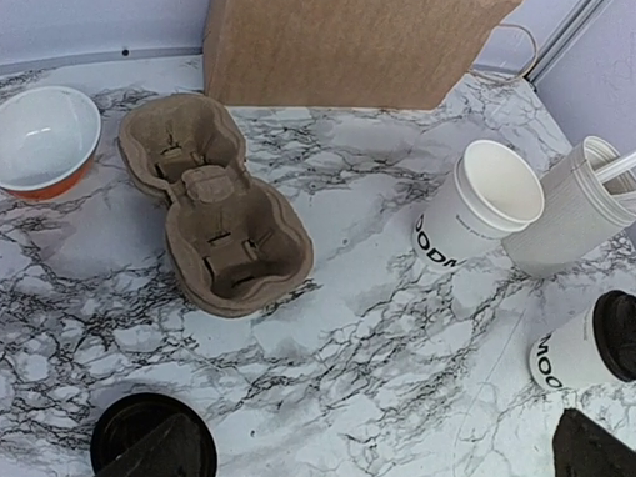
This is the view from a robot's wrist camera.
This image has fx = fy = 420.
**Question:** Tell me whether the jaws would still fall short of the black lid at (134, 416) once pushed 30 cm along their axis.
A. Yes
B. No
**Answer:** B. No

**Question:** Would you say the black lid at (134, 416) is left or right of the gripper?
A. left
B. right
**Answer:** A. left

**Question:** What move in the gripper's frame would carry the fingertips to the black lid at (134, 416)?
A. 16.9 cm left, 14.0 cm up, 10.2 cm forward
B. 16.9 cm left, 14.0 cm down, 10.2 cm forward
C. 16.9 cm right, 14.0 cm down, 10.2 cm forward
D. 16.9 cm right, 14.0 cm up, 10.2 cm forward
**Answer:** B. 16.9 cm left, 14.0 cm down, 10.2 cm forward

